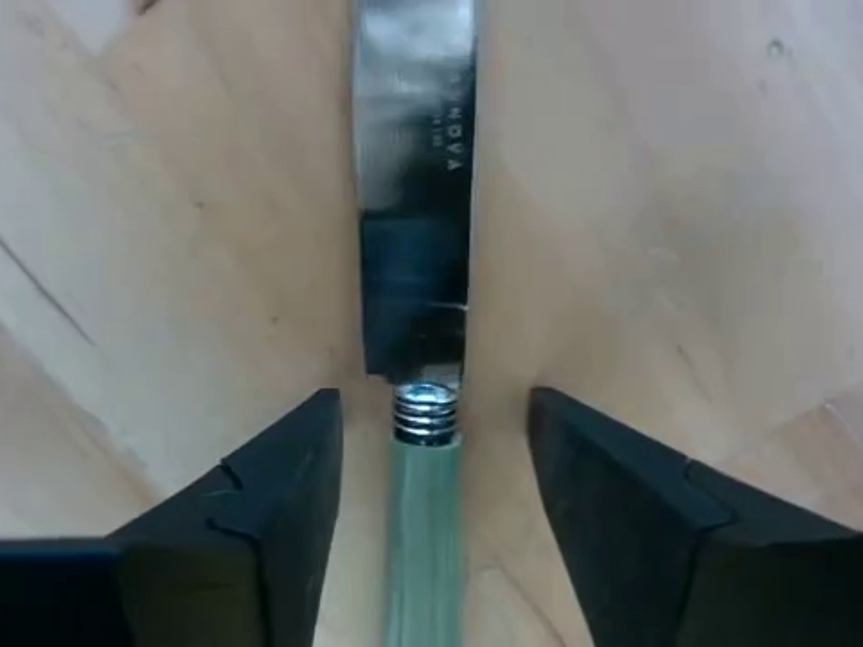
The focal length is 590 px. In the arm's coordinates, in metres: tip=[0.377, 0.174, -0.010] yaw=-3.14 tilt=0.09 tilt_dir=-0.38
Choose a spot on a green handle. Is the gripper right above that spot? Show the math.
Green handle: at (425, 541)
Going straight down, the gripper lands at: (450, 419)
Gap right in the picture ≈ -0.004 m
Gap up in the picture ≈ -0.019 m
Picture right, in the arm's axes = (cos(yaw), sin(yaw)) = (cos(-3.14), sin(-3.14)) = (-1.000, -0.002)
Picture up, in the arm's axes = (-sin(yaw), cos(yaw)) = (0.002, -1.000)
Move = gap right × picture right + gap up × picture up = -0.004 × (-1.000, -0.002) + (-0.019) × (0.002, -1.000) = (0.004, 0.019) m
New position = tip + move = (0.377, 0.174) + (0.004, 0.019) = (0.381, 0.193) m
Length of the move = √(0.004² + 0.019²) = 0.019 m
Lined up (within 0.02 m)? 0.019 < 0.02, so yes
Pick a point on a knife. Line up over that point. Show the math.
Knife: at (416, 236)
Going straight down, the gripper lands at: (450, 419)
Gap right in the picture ≈ -0.007 m
Gap up in the picture ≈ 0.036 m
Picture right, in the arm's axes = (cos(yaw), sin(yaw)) = (cos(-3.14), sin(-3.14)) = (-1.000, -0.002)
Picture up, in the arm's axes = (-sin(yaw), cos(yaw)) = (0.002, -1.000)
Move = gap right × picture right + gap up × picture up = -0.007 × (-1.000, -0.002) + 0.036 × (0.002, -1.000) = (0.007, -0.036) m
New position = tip + move = (0.377, 0.174) + (0.007, -0.036) = (0.384, 0.138) m
Length of the move = √(0.007² + (-0.036)²) = 0.037 m
Lined up before moving (within 0.02 m)? 0.037 ≥ 0.02, so no
